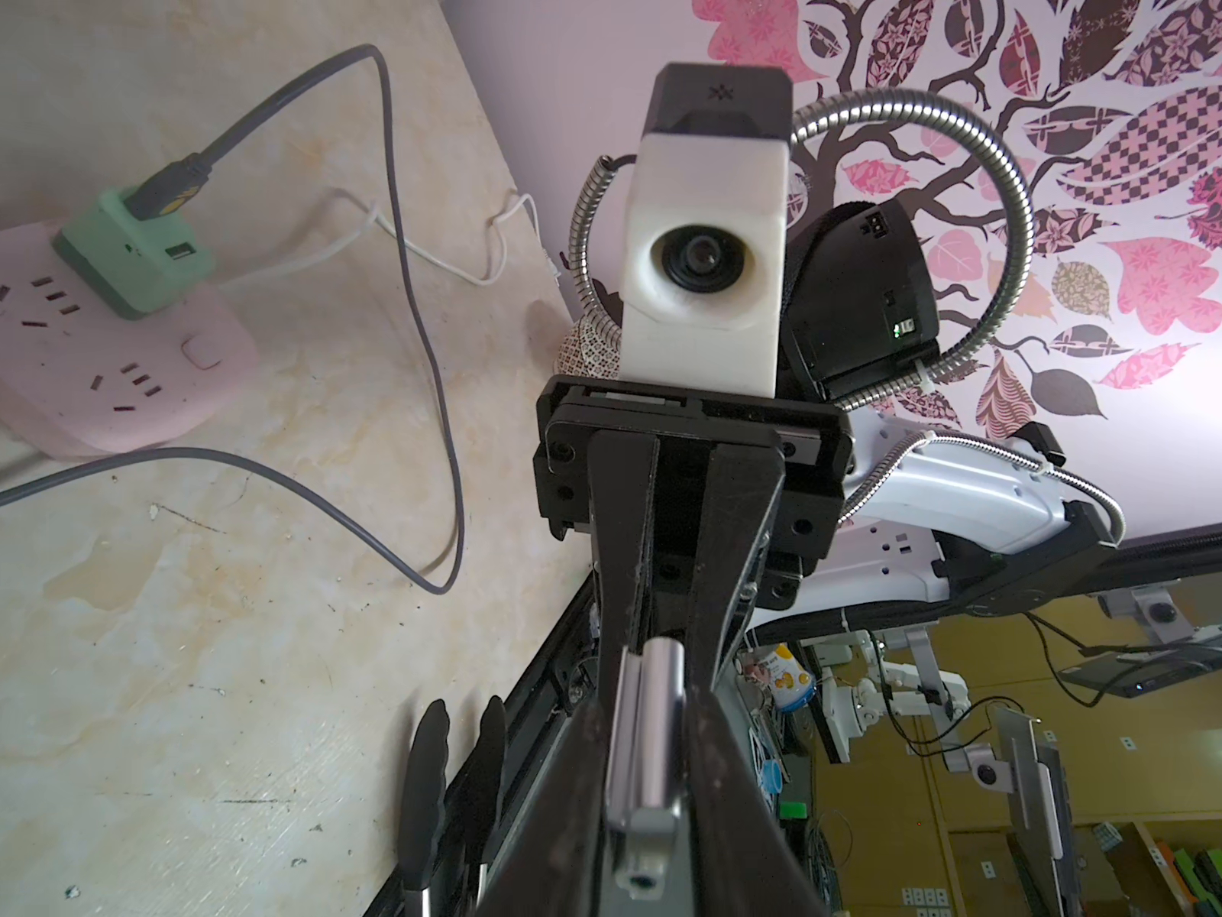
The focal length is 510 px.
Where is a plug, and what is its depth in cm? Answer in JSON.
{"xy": [139, 259], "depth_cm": 22.0}
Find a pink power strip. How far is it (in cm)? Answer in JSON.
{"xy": [98, 383], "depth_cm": 22.5}
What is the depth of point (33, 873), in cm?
19.2
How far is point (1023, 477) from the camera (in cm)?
33.2
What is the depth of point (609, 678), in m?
0.116
